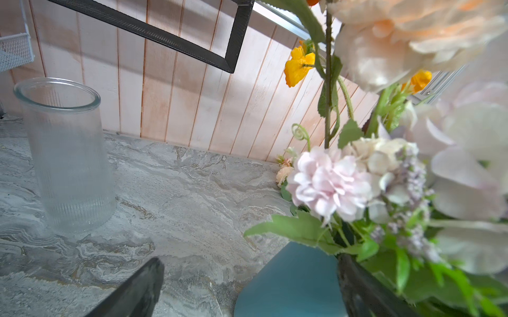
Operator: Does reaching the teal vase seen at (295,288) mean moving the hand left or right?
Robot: right
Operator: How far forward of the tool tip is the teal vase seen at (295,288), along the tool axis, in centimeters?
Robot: 4.4 cm
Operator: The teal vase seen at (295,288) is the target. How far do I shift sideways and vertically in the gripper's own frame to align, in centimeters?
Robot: right 4.8 cm, down 9.6 cm
